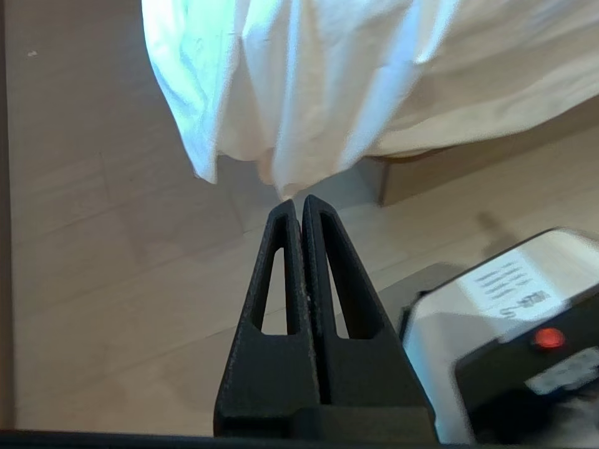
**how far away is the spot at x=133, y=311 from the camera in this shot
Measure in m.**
About 0.858 m

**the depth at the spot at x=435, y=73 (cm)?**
About 45.8 cm

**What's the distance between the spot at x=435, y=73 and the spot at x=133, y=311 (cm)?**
About 74.1 cm

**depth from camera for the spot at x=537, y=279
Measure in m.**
About 0.572 m

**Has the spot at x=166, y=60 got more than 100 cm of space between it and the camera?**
Nope

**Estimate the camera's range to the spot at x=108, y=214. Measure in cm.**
About 97.1 cm

